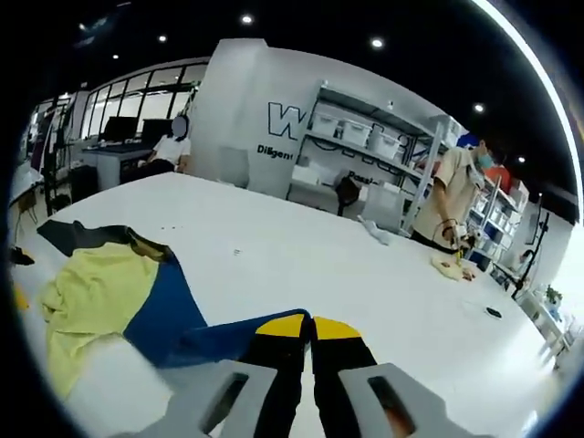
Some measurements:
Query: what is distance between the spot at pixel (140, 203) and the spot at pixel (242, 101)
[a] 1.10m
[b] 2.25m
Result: [b] 2.25m
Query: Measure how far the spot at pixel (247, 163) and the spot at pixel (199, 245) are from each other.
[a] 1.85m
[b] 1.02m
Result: [a] 1.85m
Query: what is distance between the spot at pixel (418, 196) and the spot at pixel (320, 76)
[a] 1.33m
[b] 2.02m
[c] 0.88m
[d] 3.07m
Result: [b] 2.02m
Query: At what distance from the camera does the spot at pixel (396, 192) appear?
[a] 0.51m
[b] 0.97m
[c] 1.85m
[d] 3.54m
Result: [c] 1.85m
